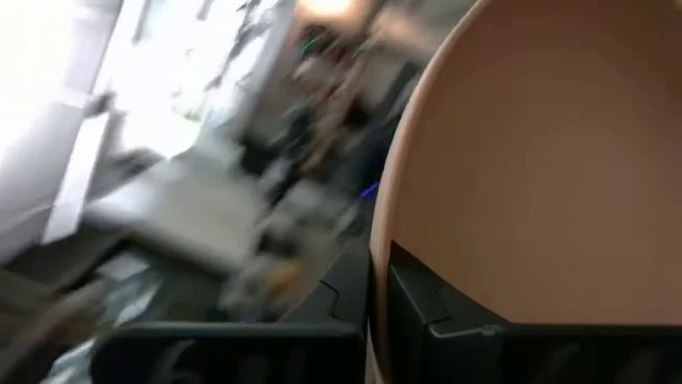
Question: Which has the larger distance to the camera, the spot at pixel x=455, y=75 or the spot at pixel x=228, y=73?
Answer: the spot at pixel x=228, y=73

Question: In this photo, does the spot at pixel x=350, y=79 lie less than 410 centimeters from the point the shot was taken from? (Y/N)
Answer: Y

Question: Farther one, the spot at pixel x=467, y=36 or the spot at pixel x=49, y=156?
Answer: the spot at pixel x=49, y=156

